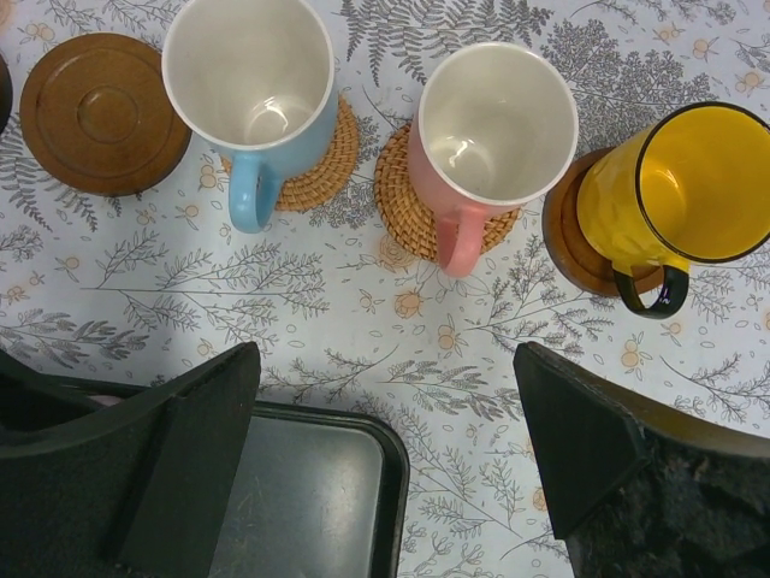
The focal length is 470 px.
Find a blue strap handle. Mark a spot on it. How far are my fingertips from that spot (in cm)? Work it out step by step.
Where the fingertips would meet: at (387, 353), depth ~ 14.9 cm
Blue strap handle: at (255, 186), depth ~ 23.0 cm
Ahead = object depth - fingertip depth = 23.0 - 14.9 = 8.1 cm
Right of the fingertips ~ -6.5 cm
Down from the fingertips ~ -7.2 cm
Distance = sqrt(ahead**2 + right**2 + down**2) = sqrt(8.1**2 + (-6.5)**2 + (-7.2)**2) = 12.6 cm
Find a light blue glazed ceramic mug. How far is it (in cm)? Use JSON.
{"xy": [247, 63], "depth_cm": 28.0}
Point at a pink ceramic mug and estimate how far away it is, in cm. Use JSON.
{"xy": [493, 137], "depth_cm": 31.2}
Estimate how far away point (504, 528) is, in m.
0.34
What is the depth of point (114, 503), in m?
0.07
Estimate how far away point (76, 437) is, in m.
0.07
